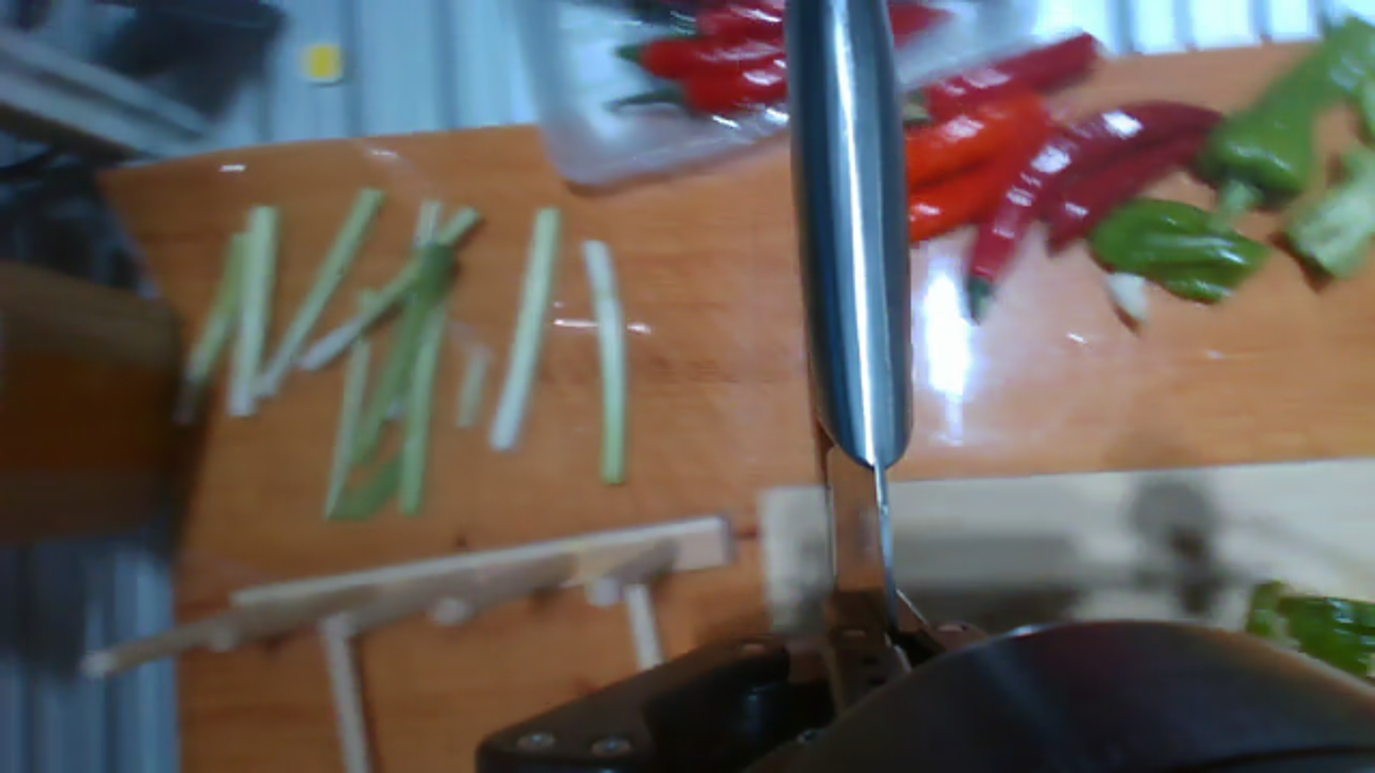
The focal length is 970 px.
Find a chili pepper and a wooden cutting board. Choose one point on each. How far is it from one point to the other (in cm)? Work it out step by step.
Chili pepper: pixel (1156, 243), depth ≈ 34.9 cm
Wooden cutting board: pixel (1053, 394), depth ≈ 36.7 cm
Gap across the image ≈ 6.2 cm
Depth gap = 36.7 − 34.9 = 1.8 cm
Total distance = √(gap across the image² + depth gap²) = √(6.2² + 1.8²) = 6.5 cm
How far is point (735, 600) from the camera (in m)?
0.388
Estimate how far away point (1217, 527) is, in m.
0.339
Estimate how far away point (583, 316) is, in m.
0.403
